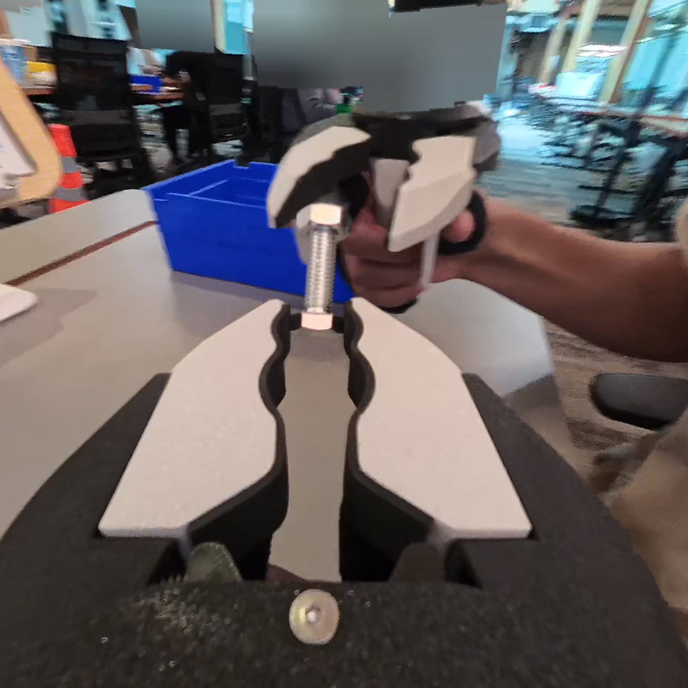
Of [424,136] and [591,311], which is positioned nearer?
[424,136]

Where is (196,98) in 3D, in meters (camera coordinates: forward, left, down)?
(3.234, 1.220, -2.024)

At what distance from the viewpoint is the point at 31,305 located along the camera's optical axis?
1.341ft

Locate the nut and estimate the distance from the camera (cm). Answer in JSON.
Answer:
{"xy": [316, 321], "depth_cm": 13.5}

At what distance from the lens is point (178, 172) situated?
366.8cm

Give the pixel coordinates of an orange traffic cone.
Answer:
(69, 169)

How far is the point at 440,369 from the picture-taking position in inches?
3.82

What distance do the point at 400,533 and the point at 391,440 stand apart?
16mm

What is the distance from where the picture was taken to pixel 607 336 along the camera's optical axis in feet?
1.267

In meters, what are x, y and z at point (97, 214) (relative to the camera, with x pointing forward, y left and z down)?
(0.660, 0.418, -0.219)

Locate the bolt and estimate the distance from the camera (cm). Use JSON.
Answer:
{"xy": [320, 264], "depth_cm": 13.5}

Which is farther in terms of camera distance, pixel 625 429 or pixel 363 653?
pixel 625 429

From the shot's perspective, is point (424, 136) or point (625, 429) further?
point (625, 429)

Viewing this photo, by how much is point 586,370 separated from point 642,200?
2178mm

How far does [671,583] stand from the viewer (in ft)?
0.912

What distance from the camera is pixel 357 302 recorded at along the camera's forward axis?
12.2cm

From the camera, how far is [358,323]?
0.114 meters

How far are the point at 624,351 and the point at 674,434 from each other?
113 millimetres

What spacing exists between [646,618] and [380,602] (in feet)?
0.115

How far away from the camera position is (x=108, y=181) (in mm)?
2867
